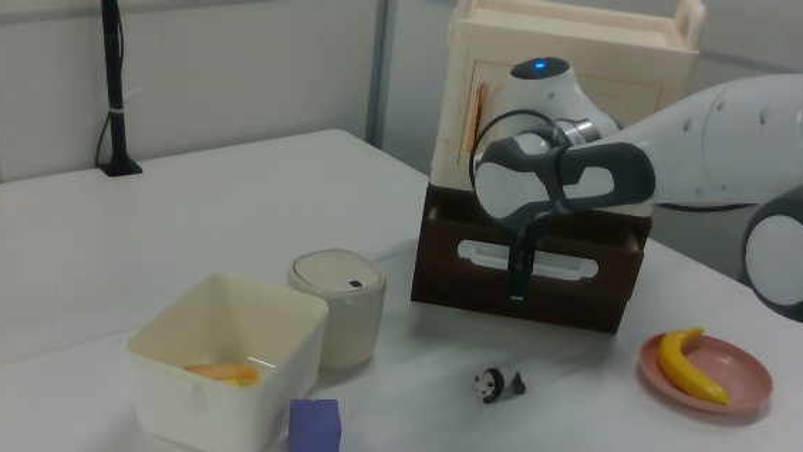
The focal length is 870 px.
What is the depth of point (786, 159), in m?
0.683
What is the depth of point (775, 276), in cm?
63.5
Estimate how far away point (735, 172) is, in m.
0.728
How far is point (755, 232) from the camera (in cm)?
65.5
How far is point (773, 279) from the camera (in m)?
0.637
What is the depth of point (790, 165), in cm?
68.3
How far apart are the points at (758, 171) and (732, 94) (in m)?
0.076
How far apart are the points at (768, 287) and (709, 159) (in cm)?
15.3
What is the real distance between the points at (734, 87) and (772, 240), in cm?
18.3
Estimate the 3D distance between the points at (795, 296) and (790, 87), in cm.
18.2
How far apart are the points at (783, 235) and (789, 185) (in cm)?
9.7
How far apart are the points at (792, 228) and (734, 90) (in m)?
0.178
